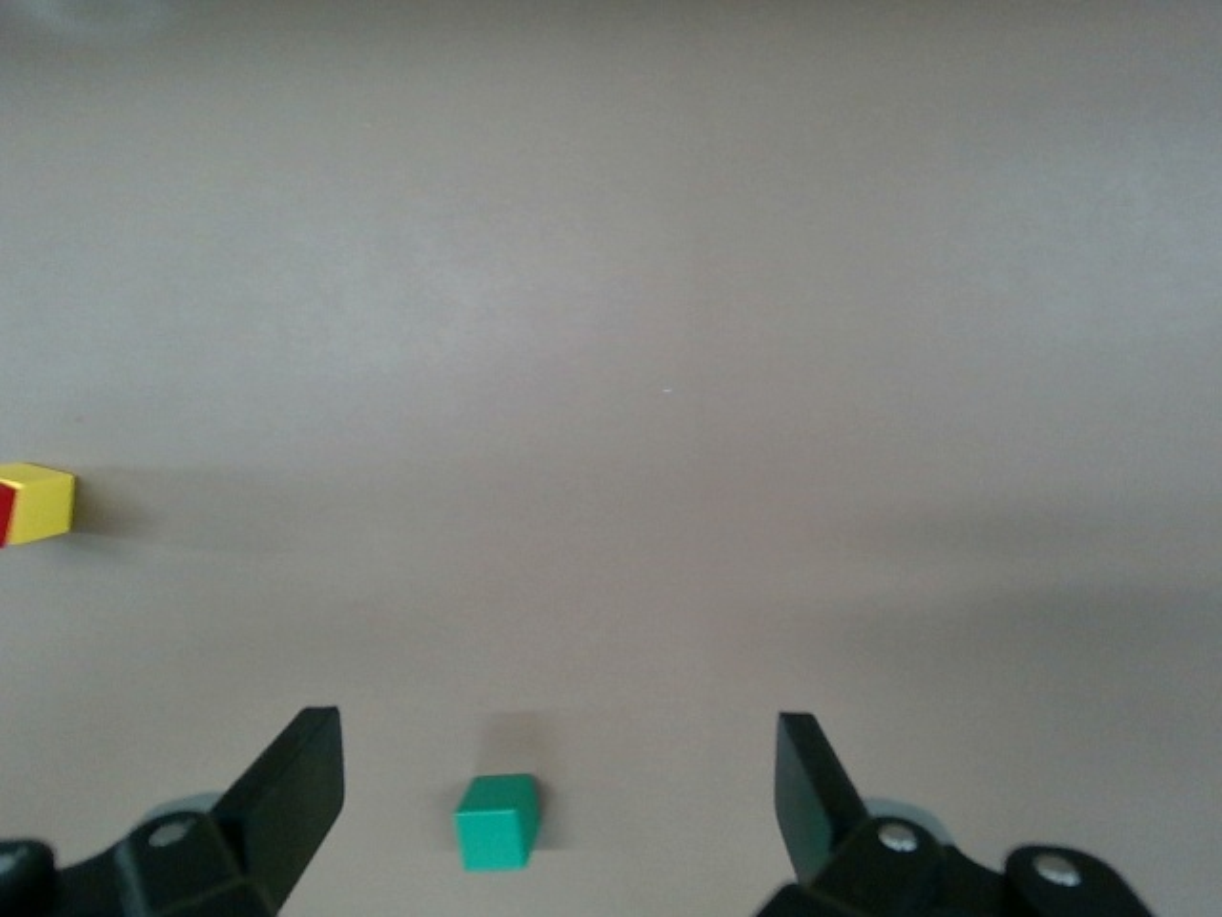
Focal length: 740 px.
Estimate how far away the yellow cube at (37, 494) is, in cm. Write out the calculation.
True size ≈ 5.7 cm
Edge pixels: (37, 467), (37, 539)
Size in the image = 539 − 467 = 72 px
Distance = focal length × true size / size in the image = 740 × 5.7 / 72 = 58.6 cm
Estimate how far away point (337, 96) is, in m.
0.53
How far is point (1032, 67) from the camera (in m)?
0.48
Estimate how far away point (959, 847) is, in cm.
55.2
